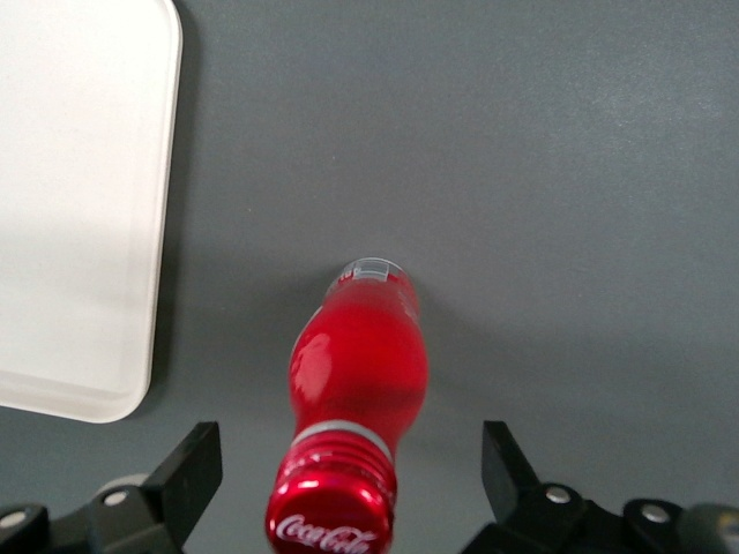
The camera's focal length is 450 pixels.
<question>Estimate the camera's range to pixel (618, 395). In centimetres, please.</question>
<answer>29 centimetres from the camera.</answer>
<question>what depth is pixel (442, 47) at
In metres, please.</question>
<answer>That's 0.25 metres.</answer>
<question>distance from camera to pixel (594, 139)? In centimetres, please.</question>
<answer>Around 26 centimetres.</answer>
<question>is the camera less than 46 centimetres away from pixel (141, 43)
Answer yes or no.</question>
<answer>Yes.</answer>
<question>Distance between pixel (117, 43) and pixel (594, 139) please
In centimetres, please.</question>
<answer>That's roughly 28 centimetres.</answer>
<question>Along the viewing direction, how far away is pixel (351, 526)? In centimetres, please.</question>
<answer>Pixel (351, 526) sits about 10 centimetres away.</answer>
